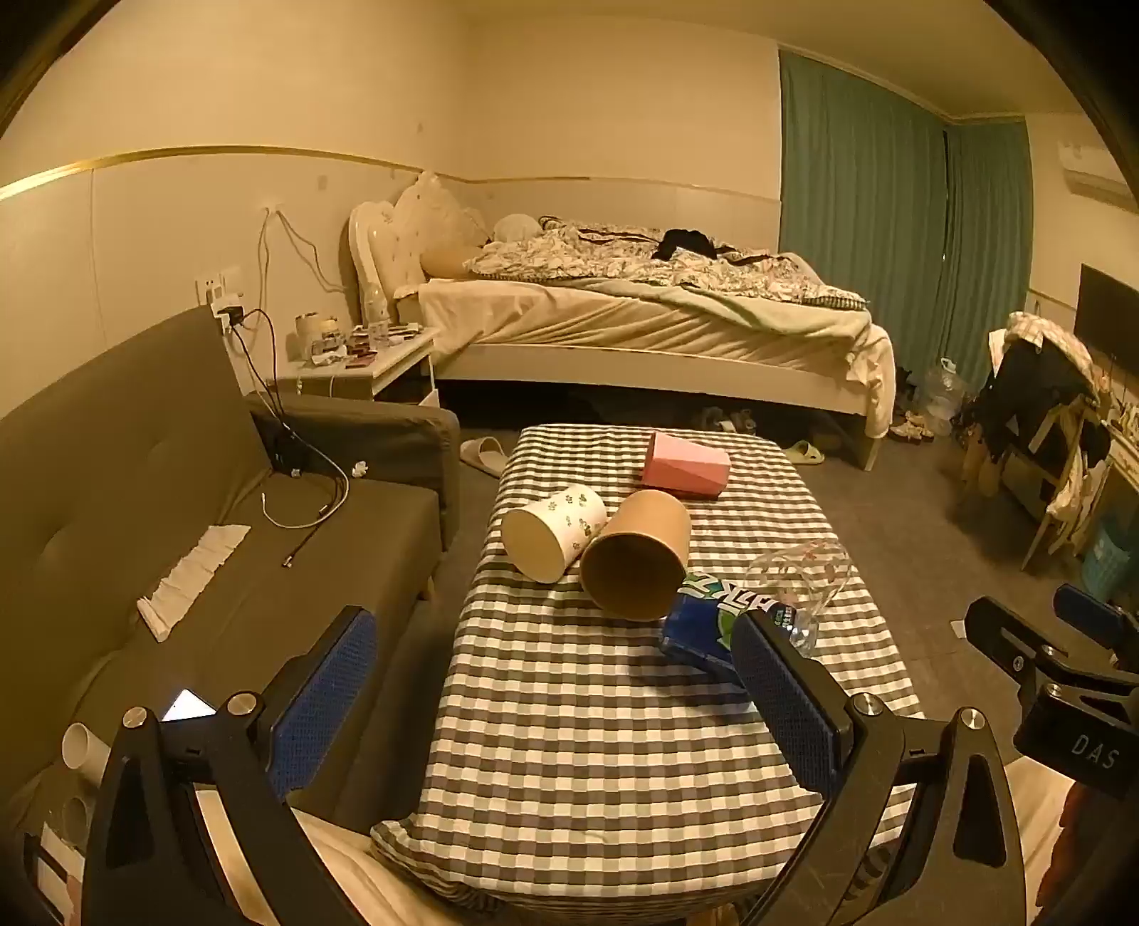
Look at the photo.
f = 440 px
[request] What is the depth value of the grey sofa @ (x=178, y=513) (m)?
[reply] 0.641 m
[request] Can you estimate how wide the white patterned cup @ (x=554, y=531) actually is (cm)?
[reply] 6.2 cm
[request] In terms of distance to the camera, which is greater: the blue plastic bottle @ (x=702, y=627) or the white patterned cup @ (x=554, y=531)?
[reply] The white patterned cup
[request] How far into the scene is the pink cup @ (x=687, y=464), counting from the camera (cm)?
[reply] 47.9 cm
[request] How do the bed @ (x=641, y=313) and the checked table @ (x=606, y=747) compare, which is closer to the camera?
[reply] The checked table
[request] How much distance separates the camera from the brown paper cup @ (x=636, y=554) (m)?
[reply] 0.385 m
